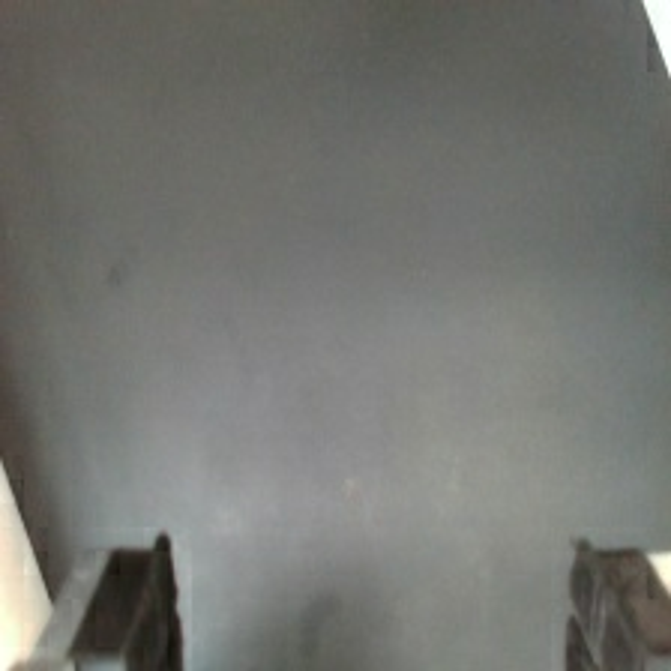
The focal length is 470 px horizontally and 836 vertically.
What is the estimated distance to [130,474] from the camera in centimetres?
17.0

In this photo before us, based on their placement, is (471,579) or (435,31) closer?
(435,31)

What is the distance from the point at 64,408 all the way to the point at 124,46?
75 mm

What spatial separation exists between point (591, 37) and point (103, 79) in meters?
0.139

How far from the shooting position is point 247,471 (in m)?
0.168

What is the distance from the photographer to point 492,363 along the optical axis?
0.509ft

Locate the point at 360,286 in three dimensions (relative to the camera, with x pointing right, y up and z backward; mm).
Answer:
(7, 8, -151)

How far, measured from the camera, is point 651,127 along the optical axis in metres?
0.137

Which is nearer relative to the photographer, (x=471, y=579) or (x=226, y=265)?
(x=226, y=265)

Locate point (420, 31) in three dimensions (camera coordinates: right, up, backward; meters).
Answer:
(0.023, 0.047, -0.133)

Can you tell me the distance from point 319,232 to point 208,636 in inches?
4.05

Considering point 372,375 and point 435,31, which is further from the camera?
point 372,375

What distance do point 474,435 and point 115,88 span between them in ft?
0.423

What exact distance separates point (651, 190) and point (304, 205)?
0.340 ft

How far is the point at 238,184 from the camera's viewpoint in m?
0.144

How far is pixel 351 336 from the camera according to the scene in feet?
0.507

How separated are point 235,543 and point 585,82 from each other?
14.3cm

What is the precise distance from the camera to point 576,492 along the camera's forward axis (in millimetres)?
165

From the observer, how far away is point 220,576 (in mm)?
178

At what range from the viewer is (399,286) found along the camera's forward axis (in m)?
0.150

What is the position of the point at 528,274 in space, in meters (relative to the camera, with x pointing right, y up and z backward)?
(0.059, 0.010, -0.148)
